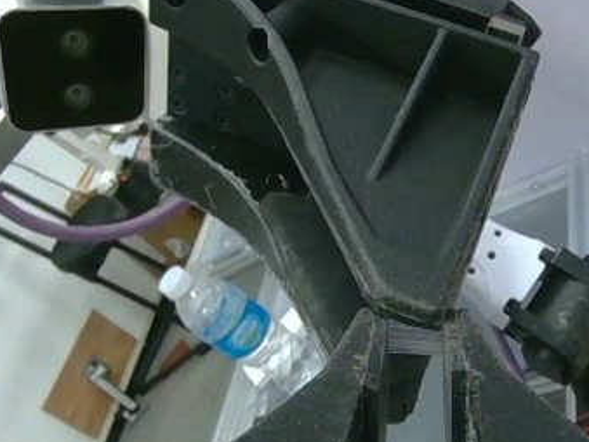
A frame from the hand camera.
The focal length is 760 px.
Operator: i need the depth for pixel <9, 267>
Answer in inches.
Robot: Roughly 107 in.
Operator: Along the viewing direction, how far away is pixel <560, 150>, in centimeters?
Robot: Roughly 81 cm.
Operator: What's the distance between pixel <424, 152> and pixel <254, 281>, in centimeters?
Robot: Roughly 106 cm.
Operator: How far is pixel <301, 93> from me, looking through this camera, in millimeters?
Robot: Roughly 176 mm.
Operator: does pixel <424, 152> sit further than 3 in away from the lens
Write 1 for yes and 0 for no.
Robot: 1
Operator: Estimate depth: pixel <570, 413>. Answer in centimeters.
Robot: Roughly 60 cm.
